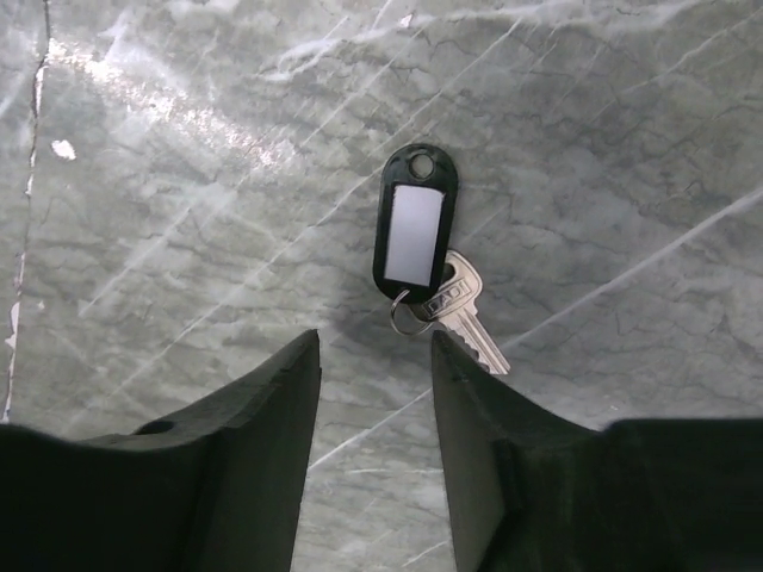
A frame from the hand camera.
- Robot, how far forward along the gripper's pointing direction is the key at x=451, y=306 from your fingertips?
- About 1.2 centimeters, forward only.
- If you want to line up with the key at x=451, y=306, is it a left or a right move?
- Right.
